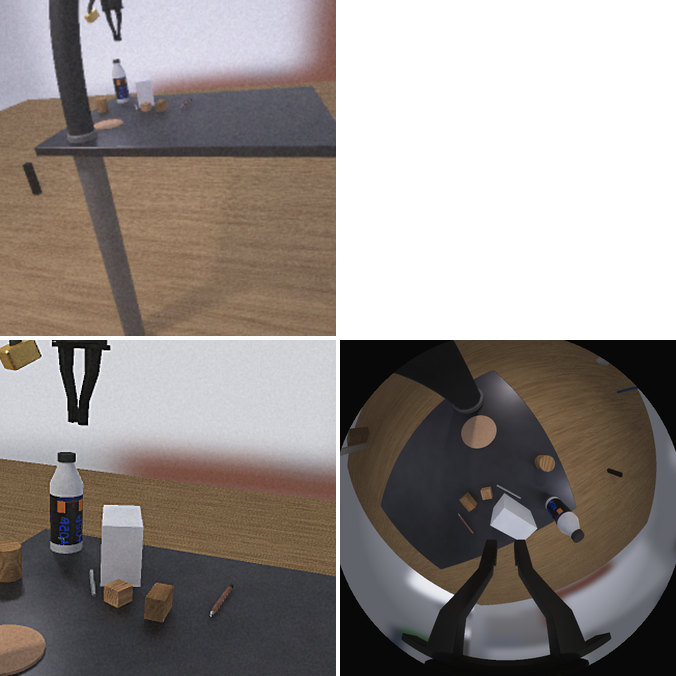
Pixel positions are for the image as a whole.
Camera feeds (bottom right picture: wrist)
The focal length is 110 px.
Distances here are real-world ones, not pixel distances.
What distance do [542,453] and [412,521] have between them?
0.60 meters

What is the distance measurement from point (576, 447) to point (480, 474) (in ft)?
4.51

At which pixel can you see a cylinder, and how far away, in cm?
(544,463), 24.3 cm

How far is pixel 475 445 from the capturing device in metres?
0.26

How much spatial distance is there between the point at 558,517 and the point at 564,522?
25mm

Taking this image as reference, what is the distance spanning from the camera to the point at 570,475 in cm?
122.6

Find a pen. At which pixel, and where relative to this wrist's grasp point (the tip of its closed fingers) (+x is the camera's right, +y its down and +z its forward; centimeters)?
(466, 524), offset (-14.8, 2.7, 27.9)

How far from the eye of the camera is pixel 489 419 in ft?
0.74

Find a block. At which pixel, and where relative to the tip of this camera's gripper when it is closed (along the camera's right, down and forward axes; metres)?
(486, 493), offset (-0.058, -0.073, 0.209)

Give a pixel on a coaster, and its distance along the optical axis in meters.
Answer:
(479, 431), 0.242 meters

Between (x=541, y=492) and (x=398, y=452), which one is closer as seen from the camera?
(x=541, y=492)

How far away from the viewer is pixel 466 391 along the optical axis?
0.12 metres

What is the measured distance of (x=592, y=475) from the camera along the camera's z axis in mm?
1216

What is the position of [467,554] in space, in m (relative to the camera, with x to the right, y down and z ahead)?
(-0.191, 0.219, 0.464)

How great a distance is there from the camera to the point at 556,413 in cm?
86.4

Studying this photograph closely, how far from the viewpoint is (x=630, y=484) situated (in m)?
1.24

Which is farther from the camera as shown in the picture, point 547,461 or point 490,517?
point 490,517

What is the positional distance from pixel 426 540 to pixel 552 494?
1.937 feet

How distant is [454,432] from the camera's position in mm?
239

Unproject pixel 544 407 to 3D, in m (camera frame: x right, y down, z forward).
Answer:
(0.415, -1.157, 0.834)

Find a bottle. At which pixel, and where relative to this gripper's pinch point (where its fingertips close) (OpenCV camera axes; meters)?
(564, 519), offset (0.137, -0.006, 0.142)

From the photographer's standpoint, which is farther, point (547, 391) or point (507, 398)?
point (547, 391)

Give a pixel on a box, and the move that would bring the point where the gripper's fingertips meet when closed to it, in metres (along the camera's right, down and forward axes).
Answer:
(513,518), offset (0.014, -0.007, 0.163)
